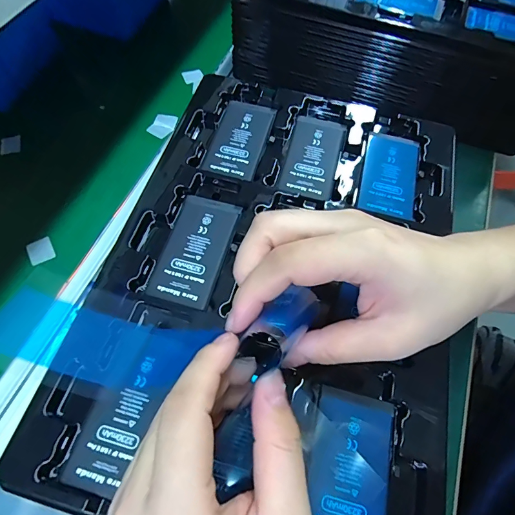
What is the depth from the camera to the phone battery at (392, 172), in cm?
29.5
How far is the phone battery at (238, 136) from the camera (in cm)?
30.7
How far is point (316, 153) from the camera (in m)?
0.301
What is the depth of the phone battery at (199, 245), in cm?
26.0
